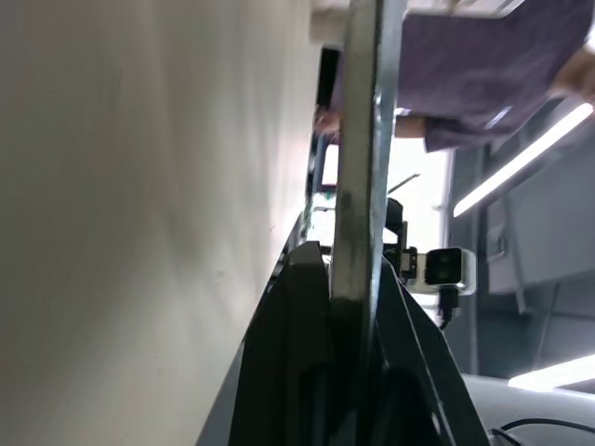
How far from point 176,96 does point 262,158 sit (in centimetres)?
12.6

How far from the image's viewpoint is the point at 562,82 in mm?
886

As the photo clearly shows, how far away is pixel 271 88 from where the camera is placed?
250mm

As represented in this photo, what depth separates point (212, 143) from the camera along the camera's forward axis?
6.41 inches

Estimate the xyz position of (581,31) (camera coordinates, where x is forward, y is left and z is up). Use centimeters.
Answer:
(81.6, -63.9, 43.7)

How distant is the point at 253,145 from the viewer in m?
0.224

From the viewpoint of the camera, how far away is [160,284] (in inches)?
5.48

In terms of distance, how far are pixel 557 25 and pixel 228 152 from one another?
3.180 ft

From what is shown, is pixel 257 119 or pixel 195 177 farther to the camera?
pixel 257 119

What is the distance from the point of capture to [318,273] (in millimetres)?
76

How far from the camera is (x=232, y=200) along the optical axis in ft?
0.668

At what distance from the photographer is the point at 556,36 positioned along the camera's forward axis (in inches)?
32.37

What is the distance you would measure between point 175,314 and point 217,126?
85mm

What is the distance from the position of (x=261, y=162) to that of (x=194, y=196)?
10.2cm

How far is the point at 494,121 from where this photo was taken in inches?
37.41

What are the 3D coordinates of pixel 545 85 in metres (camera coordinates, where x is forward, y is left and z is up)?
(0.893, -0.610, 0.345)

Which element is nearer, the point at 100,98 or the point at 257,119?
the point at 100,98

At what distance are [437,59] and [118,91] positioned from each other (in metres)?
0.919

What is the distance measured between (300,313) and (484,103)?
1.028 meters

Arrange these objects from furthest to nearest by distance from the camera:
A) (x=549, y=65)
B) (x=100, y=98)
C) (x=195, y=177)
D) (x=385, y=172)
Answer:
(x=549, y=65) > (x=195, y=177) > (x=100, y=98) > (x=385, y=172)

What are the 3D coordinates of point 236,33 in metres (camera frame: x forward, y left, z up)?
(0.171, 0.029, 0.090)

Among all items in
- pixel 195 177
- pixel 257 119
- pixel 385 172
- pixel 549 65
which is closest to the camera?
pixel 385 172

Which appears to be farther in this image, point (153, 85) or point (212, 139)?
point (212, 139)
